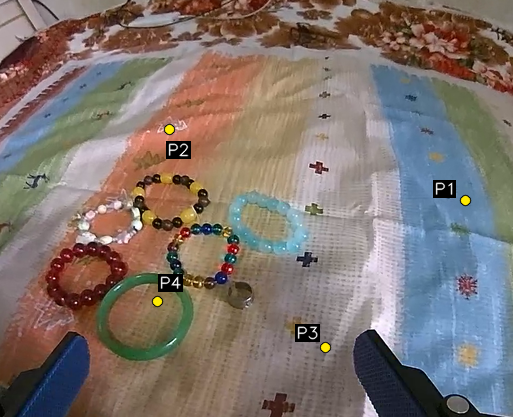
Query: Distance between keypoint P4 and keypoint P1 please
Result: It's about 31.3 cm.
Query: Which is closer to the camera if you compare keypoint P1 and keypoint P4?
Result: It's keypoint P4.
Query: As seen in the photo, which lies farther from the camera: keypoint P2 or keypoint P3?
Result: It's keypoint P2.
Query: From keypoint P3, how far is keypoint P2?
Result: roughly 32.7 cm
